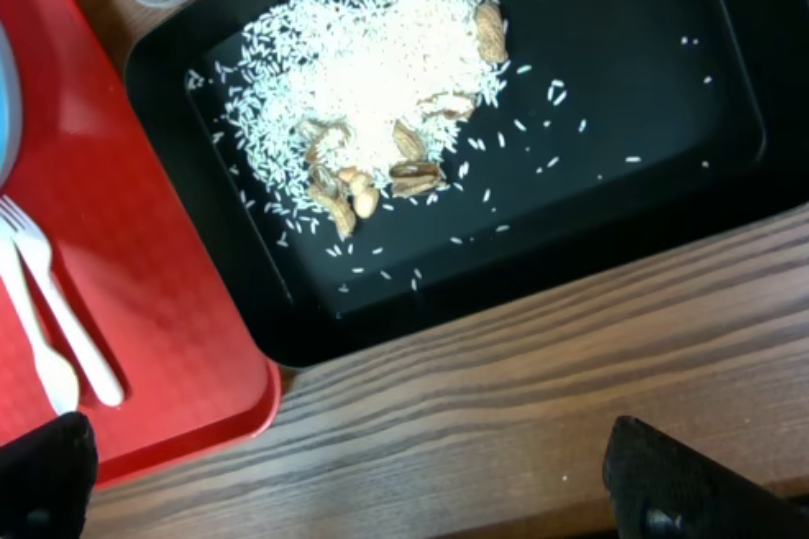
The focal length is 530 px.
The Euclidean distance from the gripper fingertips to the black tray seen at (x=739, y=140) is 236 millimetres.
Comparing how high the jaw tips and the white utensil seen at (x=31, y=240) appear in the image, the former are lower.
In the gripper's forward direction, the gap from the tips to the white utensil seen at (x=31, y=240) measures 247 millimetres.
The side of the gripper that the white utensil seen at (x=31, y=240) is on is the left.
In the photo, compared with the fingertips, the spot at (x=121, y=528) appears lower.
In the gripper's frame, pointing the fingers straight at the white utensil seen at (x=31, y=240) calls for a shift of 212 millimetres left and 72 millimetres down.
